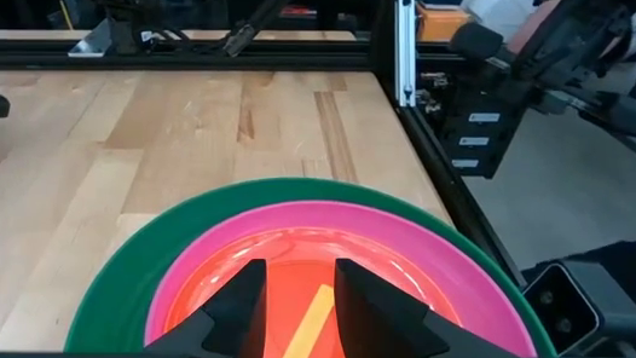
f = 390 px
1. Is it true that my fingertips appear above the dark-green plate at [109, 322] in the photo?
yes
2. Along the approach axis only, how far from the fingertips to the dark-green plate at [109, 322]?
roughly 8.7 centimeters
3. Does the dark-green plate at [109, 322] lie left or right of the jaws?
left
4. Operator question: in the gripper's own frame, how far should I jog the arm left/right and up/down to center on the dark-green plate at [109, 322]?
left by 9.6 centimeters / down by 8.1 centimeters
